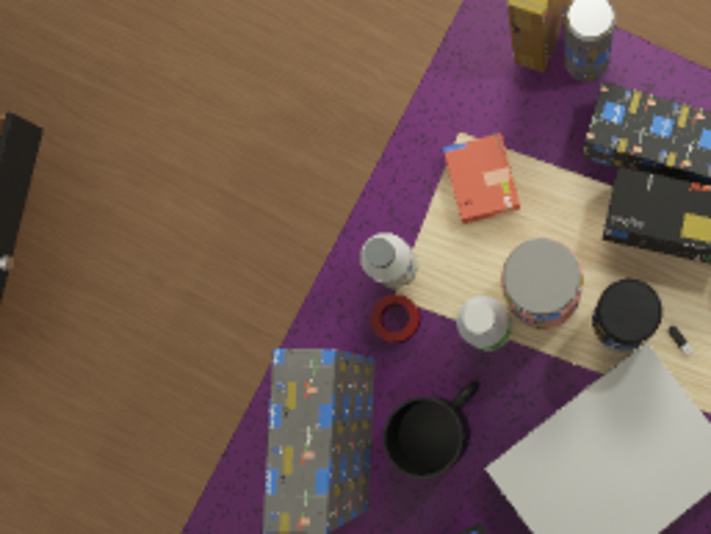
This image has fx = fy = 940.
Question: What's the as-the-crow-flies distance from the point at (629,424) to the point at (496,319), in inches? Number only.
Answer: 7.3

Question: how far away is the point at (496,319) from the camera in this shot
[inches] Number only.
Answer: 36.8

Question: I want to know how far the can at pixel (587,37) is from the camera. [inches] Number only.
Answer: 36.8

Question: Give me the range from the camera to the box at pixel (319,441). [inches] Number only.
Answer: 34.5

Question: How far away does the point at (657,159) sit from the point where this was shot, in inches? Number only.
Answer: 38.0

Question: How far does the point at (327,496) lie from the point of view of this shot, in inches? Number only.
Answer: 34.2

Question: depth from camera for the point at (571,23)
[inches] Number only.
Answer: 37.0

